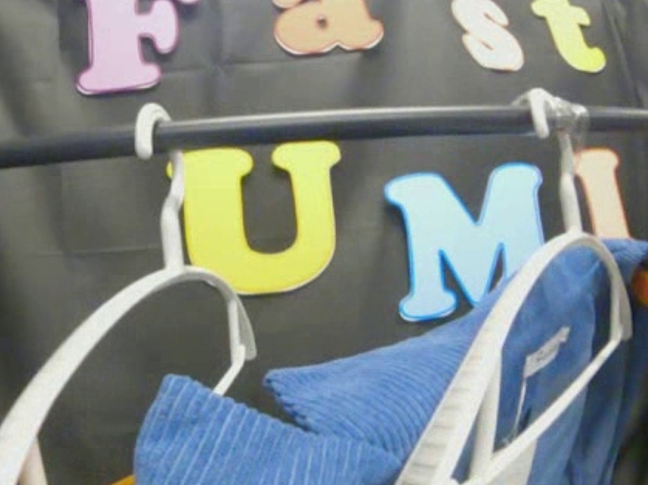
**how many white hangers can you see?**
two hangers

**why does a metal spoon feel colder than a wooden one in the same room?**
metal conducts heat away from your hand faster than wood does.

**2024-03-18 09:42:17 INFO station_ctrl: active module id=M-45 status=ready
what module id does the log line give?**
the module id in the log is M-45.

**What is the true 3D distance from the blue garment at [238, 476] to the rail at [254, 133] (cm)? No need to be exact. Number only.**
19

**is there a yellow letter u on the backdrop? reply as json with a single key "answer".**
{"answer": "yes"}

**How much farther off is the point at [79, 431] than the rail at [254, 133] (cm)? No need to be exact. Number only.**
55

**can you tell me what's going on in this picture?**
two white hangers hook over a dark rail, with a blue ribbed garment below and colorful cutout letters on a black backdrop behind.

